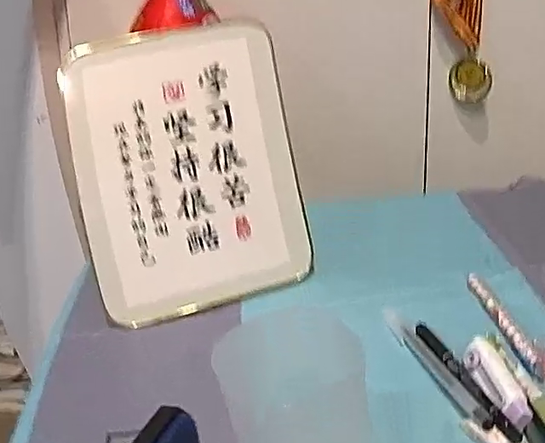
Please give distance of the spot at 75,428 from the spot at 111,276. Use millimeters.
135 mm.
Please give distance of the spot at 318,233 from the spot at 167,357. Use millimeters.
220 mm.
Please give distance of the spot at 333,396 from the spot at 476,117. Use millimeters.
602 mm.
